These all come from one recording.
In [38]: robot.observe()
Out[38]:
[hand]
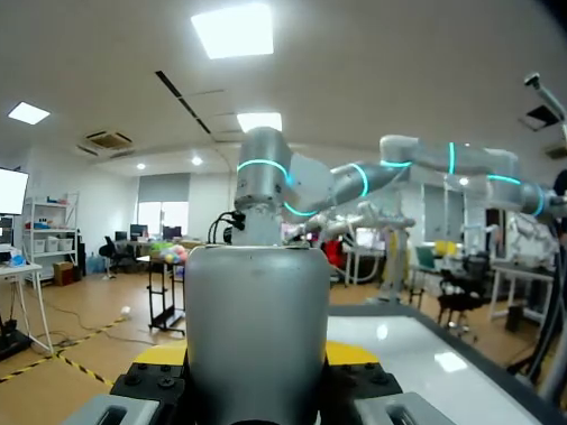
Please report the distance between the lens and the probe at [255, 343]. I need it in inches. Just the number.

2.5

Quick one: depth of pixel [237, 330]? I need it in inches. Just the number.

2.5

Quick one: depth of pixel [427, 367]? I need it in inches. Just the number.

13.5

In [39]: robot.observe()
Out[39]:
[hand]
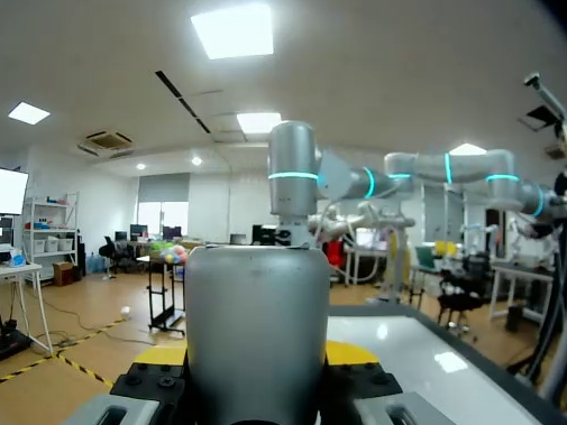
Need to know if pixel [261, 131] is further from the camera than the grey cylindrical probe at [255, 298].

yes

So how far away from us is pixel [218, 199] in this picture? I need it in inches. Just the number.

198.6

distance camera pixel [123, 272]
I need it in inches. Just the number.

172.1

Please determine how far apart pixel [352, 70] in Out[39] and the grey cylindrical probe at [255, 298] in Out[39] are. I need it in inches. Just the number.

101.1

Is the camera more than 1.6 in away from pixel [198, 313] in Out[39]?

yes

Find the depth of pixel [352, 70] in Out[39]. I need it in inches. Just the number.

80.1

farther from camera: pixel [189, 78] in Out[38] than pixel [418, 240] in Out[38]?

no

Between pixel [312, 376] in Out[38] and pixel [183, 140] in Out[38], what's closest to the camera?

pixel [312, 376] in Out[38]

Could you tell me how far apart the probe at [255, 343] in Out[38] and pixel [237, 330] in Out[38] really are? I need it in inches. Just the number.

0.3

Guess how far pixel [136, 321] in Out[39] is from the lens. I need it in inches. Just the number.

80.8

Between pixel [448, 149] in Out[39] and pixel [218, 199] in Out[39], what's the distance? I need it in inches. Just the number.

189.9

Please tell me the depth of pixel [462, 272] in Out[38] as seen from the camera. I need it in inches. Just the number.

68.8

